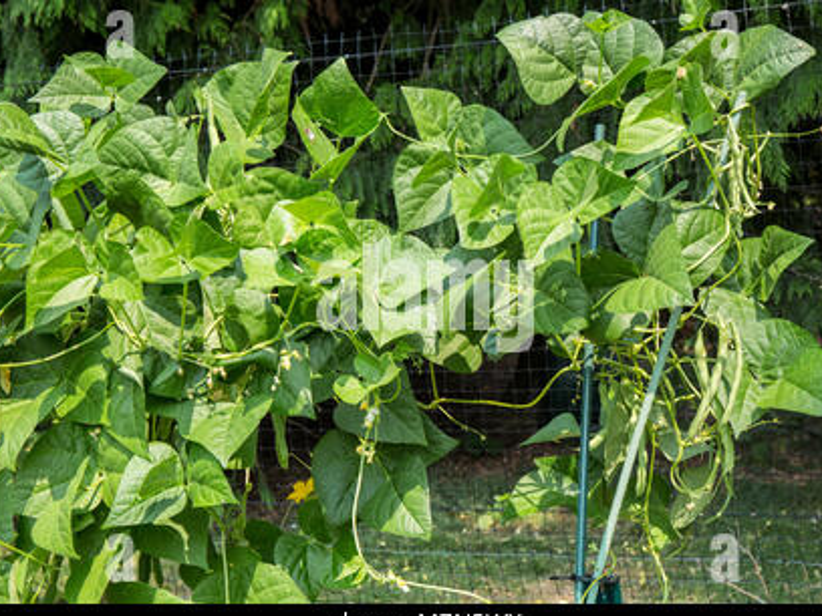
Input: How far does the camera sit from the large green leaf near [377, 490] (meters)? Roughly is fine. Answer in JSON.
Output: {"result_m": 1.46}
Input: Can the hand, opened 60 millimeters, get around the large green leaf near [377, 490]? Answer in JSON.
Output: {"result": false}
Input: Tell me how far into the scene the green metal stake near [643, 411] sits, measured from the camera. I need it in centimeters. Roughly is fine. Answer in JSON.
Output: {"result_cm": 141}
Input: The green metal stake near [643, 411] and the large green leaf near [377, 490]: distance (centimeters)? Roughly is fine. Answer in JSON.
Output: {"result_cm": 28}
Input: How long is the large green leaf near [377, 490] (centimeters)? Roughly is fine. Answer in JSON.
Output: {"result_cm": 14}
